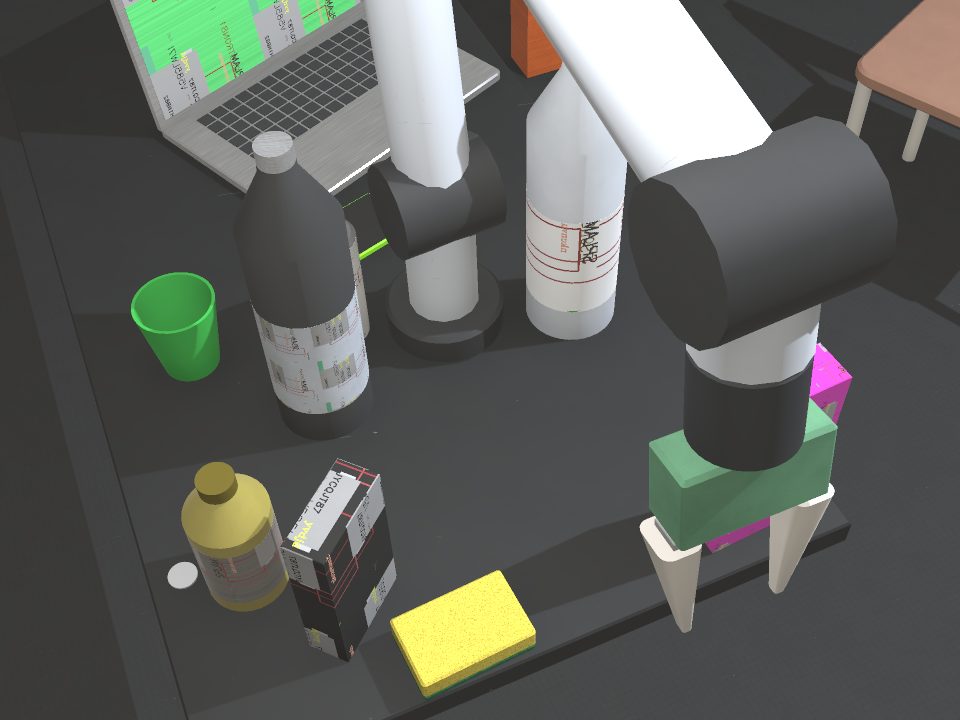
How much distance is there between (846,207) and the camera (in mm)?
540

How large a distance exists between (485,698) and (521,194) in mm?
914

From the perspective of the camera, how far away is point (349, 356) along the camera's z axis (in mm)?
1010

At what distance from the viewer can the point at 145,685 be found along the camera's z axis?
188.1 cm

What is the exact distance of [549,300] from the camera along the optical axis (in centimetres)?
111.1

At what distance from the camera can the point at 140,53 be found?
128.5cm

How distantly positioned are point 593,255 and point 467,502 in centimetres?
24.8

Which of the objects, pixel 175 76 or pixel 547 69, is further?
pixel 547 69

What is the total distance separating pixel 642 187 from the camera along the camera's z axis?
56.4 centimetres

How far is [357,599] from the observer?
2.974 feet

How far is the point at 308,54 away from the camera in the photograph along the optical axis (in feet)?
4.703

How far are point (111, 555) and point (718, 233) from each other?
1732mm

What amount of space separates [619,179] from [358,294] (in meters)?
0.267

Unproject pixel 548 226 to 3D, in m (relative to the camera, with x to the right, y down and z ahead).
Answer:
(0.061, -0.118, 1.039)

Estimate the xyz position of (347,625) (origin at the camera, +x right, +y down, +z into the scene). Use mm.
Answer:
(-102, 204, 904)

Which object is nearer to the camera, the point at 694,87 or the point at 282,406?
the point at 694,87

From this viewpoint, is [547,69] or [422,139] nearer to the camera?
[422,139]

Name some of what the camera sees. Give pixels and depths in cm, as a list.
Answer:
- laptop (267, 81): 140.0 cm
- box (341, 559): 84.6 cm
